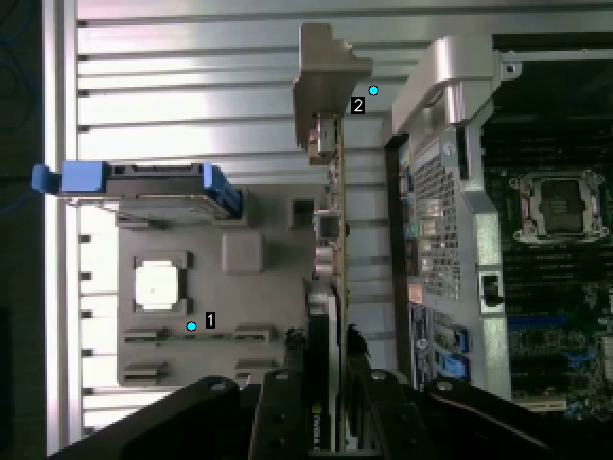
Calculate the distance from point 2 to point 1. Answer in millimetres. Approximately 321 millimetres.
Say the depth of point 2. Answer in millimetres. Approximately 416 millimetres.
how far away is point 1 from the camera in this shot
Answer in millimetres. Approximately 390 millimetres.
